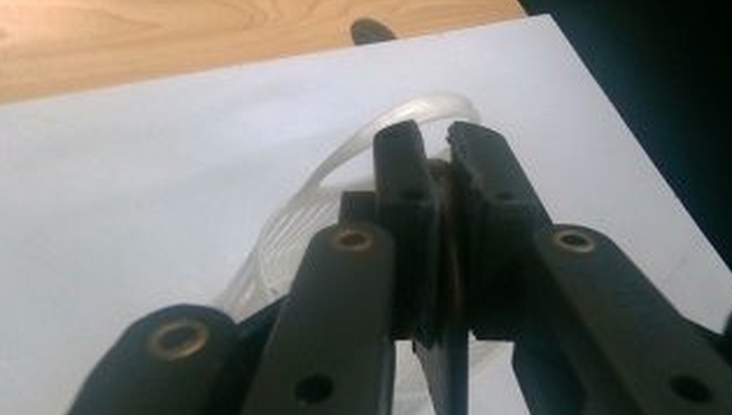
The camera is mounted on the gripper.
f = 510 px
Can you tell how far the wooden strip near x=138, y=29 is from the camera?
Approximately 34.0cm
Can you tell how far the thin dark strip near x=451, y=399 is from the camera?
Approximately 9.4cm
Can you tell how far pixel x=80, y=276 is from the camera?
Approximately 24.1cm
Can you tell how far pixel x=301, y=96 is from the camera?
Approximately 34.8cm
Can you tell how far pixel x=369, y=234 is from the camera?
Approximately 8.3cm
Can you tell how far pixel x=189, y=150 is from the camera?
Approximately 29.4cm
